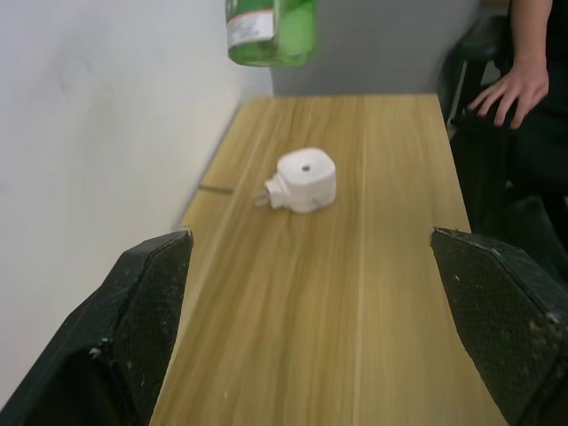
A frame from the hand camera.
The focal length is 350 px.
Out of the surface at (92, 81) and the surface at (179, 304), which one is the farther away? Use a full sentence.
From the camera's viewpoint, the farther of the surface at (92, 81) and the surface at (179, 304) is the surface at (92, 81).

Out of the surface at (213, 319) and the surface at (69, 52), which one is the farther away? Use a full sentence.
From the camera's viewpoint, the farther of the surface at (213, 319) and the surface at (69, 52) is the surface at (213, 319).

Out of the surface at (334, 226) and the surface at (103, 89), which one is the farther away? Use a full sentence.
From the camera's viewpoint, the farther of the surface at (334, 226) and the surface at (103, 89) is the surface at (334, 226).

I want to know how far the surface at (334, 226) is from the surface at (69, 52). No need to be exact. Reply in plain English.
Straight-line distance, the surface at (334, 226) to the surface at (69, 52): 26 cm.

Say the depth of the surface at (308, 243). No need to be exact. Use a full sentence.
The surface at (308, 243) has a depth from the camera of 35 cm.

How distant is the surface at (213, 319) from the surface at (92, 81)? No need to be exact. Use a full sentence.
distance from the surface at (92, 81) to the surface at (213, 319) is roughly 21 cm

